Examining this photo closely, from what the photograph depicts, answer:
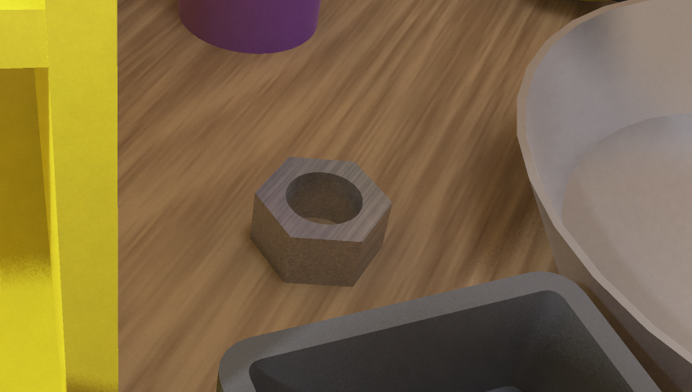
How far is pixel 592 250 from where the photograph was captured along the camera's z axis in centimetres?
35.0

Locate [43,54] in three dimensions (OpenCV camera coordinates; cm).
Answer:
(-4.3, -2.0, 14.5)

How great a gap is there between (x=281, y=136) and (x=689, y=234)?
15.2 cm

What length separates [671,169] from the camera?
1.286ft

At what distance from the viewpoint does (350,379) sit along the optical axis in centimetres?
26.4

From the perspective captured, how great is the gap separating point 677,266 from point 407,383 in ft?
0.41

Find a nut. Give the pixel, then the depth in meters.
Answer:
(313,242), 0.312 meters

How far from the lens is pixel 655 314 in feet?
1.09

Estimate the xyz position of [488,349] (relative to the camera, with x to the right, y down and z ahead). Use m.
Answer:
(0.040, 0.043, 0.283)

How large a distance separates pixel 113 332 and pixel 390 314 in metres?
0.09

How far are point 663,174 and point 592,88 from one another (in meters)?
0.04

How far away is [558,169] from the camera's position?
1.205 ft

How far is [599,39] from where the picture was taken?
392 mm

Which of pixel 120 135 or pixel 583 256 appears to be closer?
pixel 583 256

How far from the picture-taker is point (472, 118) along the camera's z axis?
1.330 feet

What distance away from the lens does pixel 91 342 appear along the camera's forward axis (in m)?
0.19

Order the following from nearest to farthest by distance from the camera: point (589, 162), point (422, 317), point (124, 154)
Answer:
point (422, 317) < point (124, 154) < point (589, 162)
